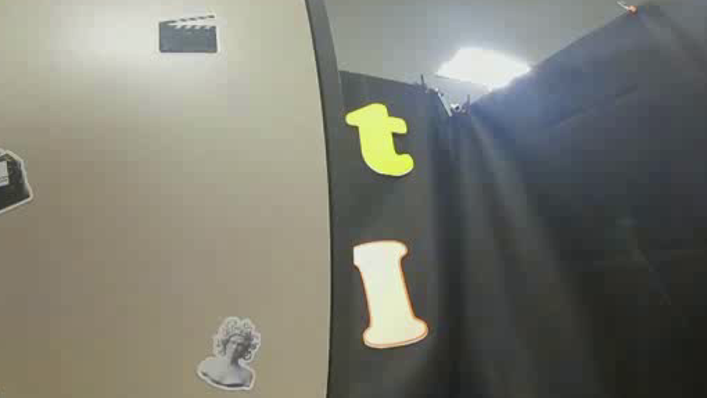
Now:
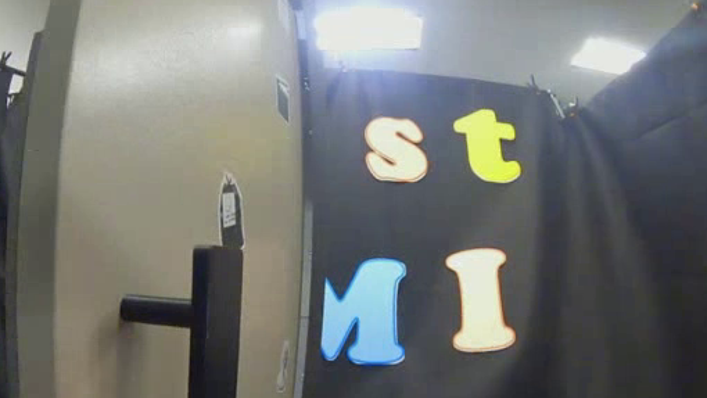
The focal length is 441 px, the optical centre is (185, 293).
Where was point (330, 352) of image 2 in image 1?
hidden
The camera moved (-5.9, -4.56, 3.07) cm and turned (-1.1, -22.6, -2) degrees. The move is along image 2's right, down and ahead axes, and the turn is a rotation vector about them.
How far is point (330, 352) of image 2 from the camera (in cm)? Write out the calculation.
In image 1: hidden, so can't triangulate
Depth ≈ 78.8 cm
